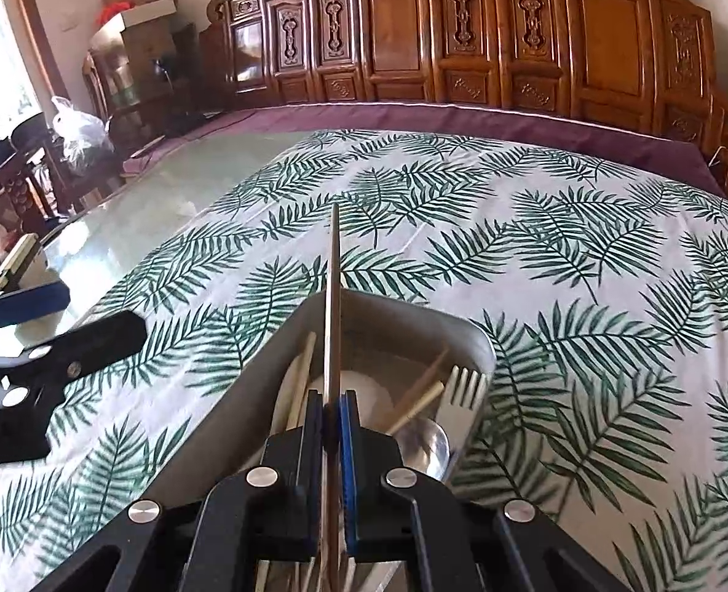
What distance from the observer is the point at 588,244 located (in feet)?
1.043

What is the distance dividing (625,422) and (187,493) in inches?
10.40

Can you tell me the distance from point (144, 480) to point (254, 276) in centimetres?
21.1

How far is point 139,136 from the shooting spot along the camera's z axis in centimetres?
139.2

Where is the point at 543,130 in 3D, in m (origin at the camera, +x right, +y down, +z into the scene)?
(0.464, -0.421, 0.825)

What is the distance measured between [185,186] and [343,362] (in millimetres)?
502

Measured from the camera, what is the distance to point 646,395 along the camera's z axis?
7.71 inches

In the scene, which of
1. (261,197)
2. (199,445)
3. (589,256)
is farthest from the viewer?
(261,197)

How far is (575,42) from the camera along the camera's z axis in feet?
2.579

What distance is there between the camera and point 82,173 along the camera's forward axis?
4.280 ft

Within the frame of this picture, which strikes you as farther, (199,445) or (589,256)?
(589,256)

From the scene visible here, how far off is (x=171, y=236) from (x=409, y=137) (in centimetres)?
38.8

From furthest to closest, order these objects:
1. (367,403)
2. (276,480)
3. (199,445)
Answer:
(367,403) > (199,445) > (276,480)

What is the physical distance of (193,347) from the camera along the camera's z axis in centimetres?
29.4

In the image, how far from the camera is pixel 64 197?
40.90 inches

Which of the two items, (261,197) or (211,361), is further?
(261,197)

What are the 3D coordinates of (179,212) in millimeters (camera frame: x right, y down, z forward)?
(-271, -127, 507)

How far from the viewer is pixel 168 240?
0.446m

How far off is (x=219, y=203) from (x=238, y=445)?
397 mm

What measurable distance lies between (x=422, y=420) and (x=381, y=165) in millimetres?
391

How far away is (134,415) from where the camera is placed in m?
0.248

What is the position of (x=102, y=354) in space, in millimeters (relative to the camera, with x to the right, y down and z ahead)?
(-93, 20, 110)

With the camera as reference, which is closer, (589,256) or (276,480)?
(276,480)
